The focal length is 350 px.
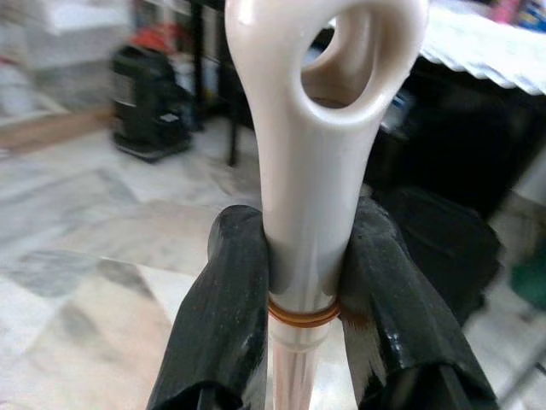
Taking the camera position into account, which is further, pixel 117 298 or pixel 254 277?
pixel 117 298

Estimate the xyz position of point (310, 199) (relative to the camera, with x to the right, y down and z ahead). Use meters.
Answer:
(0.006, -0.001, 0.068)

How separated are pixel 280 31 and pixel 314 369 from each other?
0.383ft

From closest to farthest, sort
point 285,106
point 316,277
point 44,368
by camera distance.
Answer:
point 285,106 < point 316,277 < point 44,368

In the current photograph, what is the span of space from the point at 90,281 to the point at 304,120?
1.109 m

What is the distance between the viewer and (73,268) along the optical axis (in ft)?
3.340

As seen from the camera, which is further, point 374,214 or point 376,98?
point 374,214

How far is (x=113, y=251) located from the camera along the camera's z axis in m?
1.087

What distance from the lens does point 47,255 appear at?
3.405ft

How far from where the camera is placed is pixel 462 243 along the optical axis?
100.4 centimetres

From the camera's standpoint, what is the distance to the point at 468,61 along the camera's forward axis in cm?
91.1

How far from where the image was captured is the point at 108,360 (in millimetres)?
851

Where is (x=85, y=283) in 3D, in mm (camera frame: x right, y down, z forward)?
(-553, 225, 991)

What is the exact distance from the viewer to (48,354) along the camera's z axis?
84.5cm

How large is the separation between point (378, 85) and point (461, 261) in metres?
1.019

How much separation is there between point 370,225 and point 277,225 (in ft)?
0.078

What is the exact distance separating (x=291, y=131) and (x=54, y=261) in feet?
3.900

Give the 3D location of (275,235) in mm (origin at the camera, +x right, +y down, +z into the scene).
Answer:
(0, 7, 77)

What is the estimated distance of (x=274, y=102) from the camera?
0.061 m

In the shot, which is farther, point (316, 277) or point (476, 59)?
point (476, 59)

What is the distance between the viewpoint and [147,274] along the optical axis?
3.422 feet

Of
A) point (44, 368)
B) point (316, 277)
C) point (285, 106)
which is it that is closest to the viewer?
point (285, 106)

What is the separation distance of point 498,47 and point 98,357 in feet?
4.157
